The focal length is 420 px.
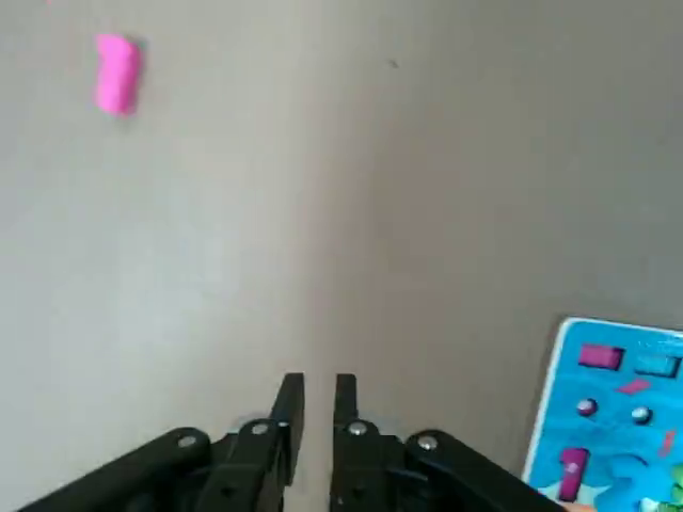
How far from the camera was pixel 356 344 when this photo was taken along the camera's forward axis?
247 mm

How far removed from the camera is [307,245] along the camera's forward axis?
23.9cm

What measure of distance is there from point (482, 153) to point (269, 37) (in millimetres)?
130

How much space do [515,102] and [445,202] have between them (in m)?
0.063

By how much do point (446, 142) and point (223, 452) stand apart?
0.187 metres

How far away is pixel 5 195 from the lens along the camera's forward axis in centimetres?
24.4

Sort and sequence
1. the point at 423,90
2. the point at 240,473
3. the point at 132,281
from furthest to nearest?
1. the point at 132,281
2. the point at 423,90
3. the point at 240,473

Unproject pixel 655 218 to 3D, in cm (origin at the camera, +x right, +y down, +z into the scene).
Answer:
(17.1, -2.4, 22.5)

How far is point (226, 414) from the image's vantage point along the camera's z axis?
0.260 metres

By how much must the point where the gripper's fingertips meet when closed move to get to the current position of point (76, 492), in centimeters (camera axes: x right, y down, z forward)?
(-4.7, -0.3, -7.1)

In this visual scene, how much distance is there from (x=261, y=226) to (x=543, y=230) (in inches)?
6.24

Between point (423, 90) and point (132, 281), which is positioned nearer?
point (423, 90)

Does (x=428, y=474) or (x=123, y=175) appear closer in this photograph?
(x=428, y=474)

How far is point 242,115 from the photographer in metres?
0.228

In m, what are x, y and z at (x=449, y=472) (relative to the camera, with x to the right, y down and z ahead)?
(0.024, 0.047, 0.091)

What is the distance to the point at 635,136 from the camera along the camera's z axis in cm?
21.8

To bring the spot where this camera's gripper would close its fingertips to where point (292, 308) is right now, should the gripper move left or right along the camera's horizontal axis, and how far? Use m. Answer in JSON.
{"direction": "left", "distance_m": 0.022}

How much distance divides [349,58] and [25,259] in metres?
0.227

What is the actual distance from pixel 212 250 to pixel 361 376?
0.380 feet

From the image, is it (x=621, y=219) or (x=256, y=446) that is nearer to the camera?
(x=256, y=446)

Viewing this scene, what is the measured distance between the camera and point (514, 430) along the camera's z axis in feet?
0.829

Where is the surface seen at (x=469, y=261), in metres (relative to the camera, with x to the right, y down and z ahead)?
(0.071, 0.000, 0.235)

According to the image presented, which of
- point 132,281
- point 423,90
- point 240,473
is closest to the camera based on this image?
point 240,473

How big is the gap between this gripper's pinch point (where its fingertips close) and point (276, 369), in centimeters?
10.4

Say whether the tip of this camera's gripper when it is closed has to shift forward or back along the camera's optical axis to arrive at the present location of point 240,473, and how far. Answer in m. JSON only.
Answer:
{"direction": "back", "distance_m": 0.073}

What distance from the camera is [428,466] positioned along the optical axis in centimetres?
9.7

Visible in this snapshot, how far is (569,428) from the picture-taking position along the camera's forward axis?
0.243 meters
